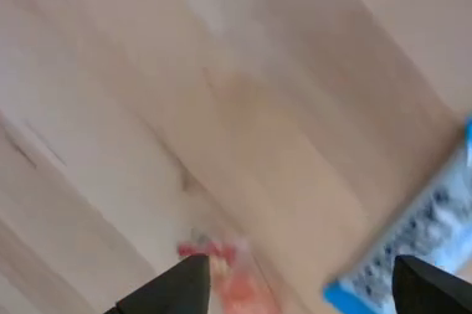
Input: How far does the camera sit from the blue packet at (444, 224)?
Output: 13.8 centimeters
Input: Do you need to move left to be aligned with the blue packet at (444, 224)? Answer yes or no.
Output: no
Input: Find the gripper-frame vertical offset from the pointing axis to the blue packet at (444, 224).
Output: up 0.2 centimeters
